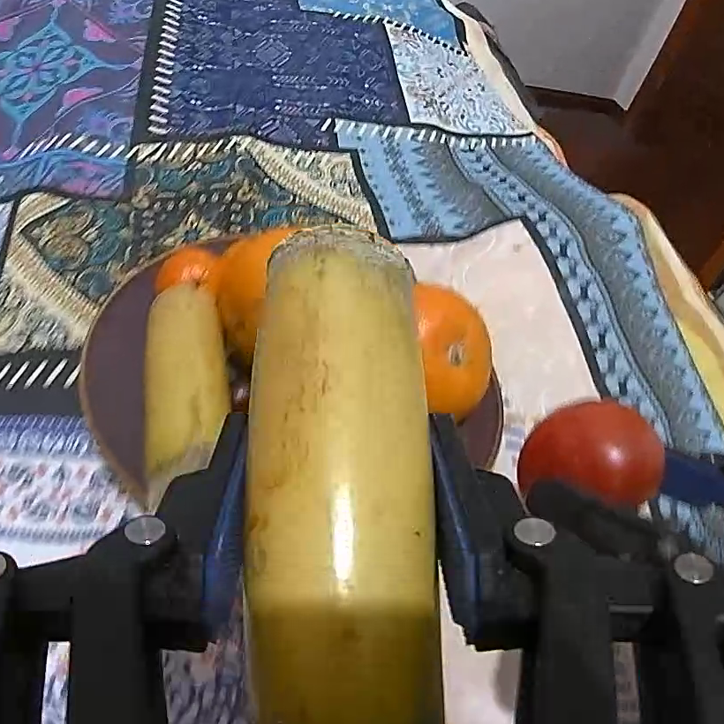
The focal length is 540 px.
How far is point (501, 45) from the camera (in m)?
1.68
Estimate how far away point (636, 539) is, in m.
0.12
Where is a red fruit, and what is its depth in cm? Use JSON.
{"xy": [599, 448], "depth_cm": 14.6}
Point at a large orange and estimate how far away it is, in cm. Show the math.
Location: (456, 352)
Edge pixels: (447, 288), (465, 416)
Size in pixels = √((465 − 447)² + (416 − 288)²) = 129 px
True size ≈ 5.6 cm
Distance = focal length × true size / size in pixels = 540 × 5.6 / 129 = 23.4 cm
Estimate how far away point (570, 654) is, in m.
0.05
